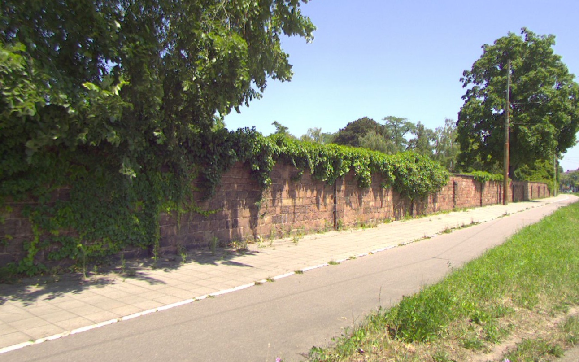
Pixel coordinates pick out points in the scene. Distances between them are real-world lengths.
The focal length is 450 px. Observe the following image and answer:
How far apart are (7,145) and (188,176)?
11.5ft

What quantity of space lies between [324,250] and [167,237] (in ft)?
10.9

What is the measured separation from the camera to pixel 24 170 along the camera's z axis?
5.55 m

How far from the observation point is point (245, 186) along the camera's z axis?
32.7ft

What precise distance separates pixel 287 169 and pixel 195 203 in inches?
132

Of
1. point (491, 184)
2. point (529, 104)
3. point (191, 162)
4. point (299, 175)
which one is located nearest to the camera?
point (191, 162)

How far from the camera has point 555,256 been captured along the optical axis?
8.61 m

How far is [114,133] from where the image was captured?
5251mm

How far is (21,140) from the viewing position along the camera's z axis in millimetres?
5559

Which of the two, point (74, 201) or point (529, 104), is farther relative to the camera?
point (529, 104)

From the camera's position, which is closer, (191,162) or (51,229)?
(51,229)

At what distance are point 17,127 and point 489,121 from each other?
4997 cm

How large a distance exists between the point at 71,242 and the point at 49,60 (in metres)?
2.71

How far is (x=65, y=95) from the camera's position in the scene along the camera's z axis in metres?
4.88

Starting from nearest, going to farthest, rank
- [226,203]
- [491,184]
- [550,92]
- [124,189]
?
[124,189] → [226,203] → [491,184] → [550,92]

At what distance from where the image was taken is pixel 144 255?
7578mm

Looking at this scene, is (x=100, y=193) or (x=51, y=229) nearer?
(x=51, y=229)

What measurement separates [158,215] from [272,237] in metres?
3.26

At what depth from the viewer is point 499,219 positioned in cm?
1999

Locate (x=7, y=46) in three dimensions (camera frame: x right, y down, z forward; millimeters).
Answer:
(-2571, -1178, 3873)

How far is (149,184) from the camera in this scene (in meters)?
7.65

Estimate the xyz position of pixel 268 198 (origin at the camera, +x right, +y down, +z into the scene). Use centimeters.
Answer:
(-53, 41, 1071)

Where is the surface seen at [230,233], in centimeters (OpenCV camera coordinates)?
(-128, 109, 952)
